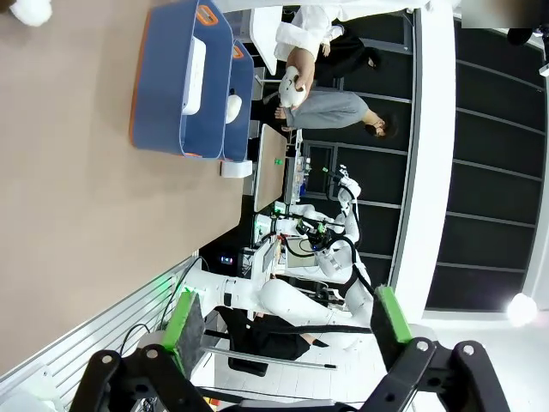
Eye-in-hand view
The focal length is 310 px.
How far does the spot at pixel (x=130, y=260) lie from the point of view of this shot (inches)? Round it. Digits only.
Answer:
19
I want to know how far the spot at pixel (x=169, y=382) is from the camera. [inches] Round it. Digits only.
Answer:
3
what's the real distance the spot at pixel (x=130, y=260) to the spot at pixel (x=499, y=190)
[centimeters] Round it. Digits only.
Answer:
491
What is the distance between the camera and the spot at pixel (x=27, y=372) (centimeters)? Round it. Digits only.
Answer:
36
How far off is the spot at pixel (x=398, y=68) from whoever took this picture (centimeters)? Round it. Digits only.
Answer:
397
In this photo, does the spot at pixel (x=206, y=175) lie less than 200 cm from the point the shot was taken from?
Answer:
Yes.
